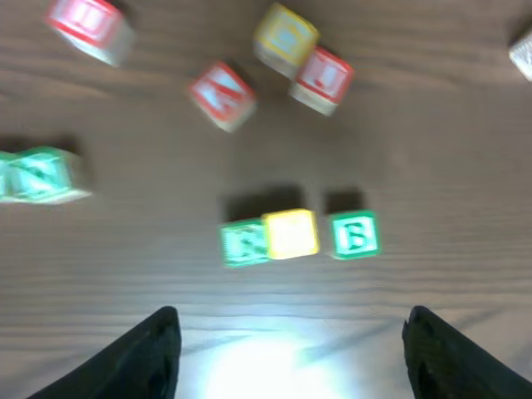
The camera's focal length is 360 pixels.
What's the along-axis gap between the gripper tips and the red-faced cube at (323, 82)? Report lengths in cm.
18.4 centimeters.
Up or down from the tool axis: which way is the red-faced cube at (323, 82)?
Up.
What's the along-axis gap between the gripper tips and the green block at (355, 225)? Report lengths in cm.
14.1 centimeters.
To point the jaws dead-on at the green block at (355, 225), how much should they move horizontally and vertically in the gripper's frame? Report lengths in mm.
45 millimeters right; 51 millimeters down.
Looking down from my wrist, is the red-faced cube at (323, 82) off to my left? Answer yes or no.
No.
